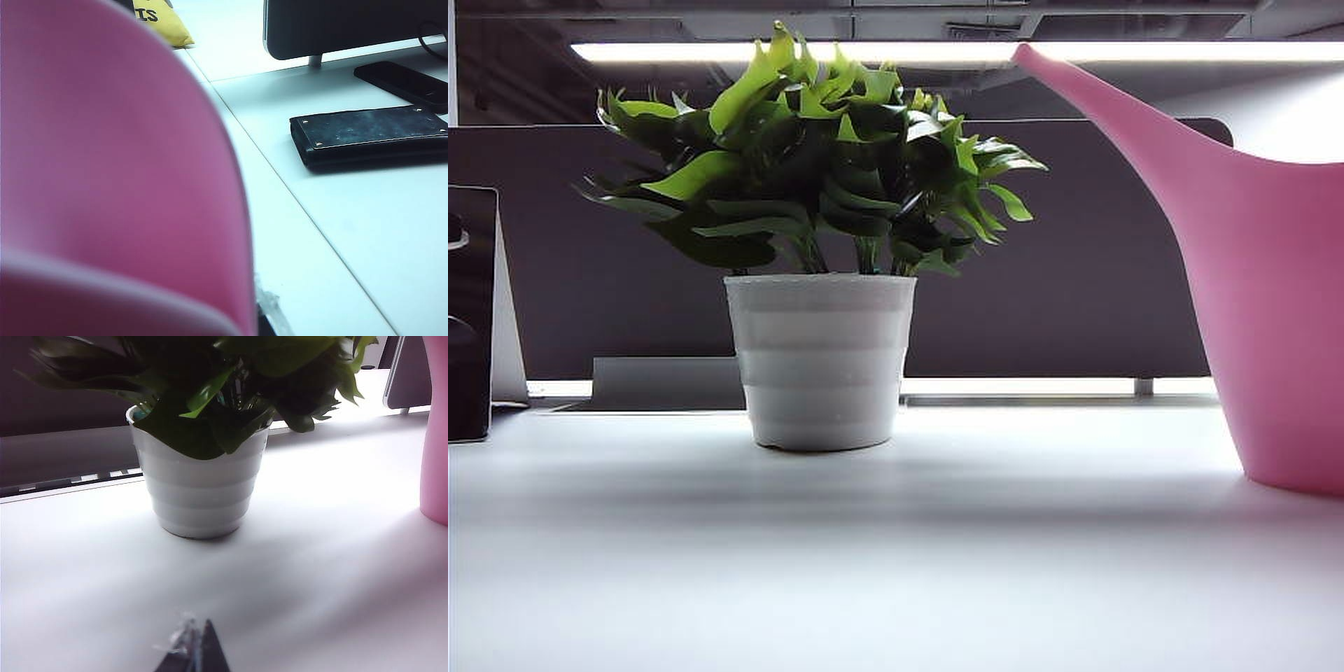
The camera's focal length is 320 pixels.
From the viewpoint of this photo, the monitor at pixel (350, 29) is 0.550 metres away.
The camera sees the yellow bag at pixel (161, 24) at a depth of 0.638 metres.
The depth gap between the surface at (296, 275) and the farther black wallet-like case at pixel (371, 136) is 0.097 metres.
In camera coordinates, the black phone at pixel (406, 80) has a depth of 0.488 metres.
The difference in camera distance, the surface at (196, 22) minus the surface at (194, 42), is 0.141 metres.
